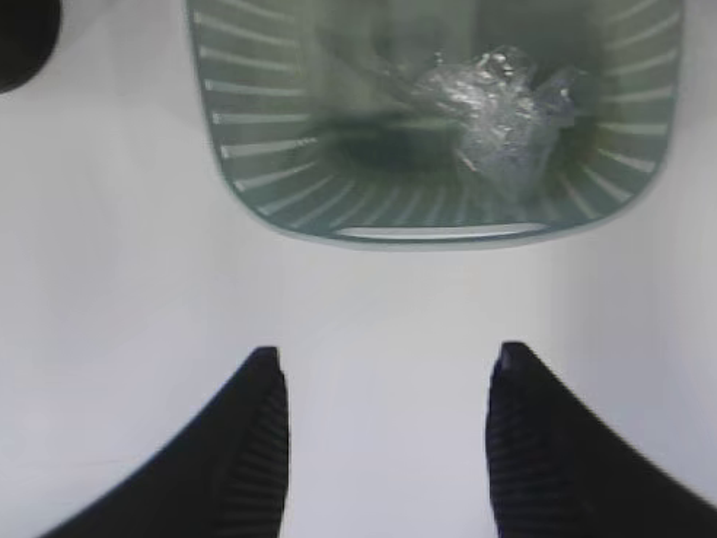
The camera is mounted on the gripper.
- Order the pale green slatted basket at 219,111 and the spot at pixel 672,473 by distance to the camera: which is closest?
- The pale green slatted basket at 219,111 is closer to the camera.
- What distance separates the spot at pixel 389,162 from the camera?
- Looks like 0.315 m.
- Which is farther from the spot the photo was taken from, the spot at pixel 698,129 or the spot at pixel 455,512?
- It's the spot at pixel 455,512.
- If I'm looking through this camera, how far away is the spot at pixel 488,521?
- About 0.332 m from the camera.
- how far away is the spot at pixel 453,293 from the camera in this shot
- 0.319 m, roughly.
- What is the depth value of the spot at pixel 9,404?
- 0.378 m or so.
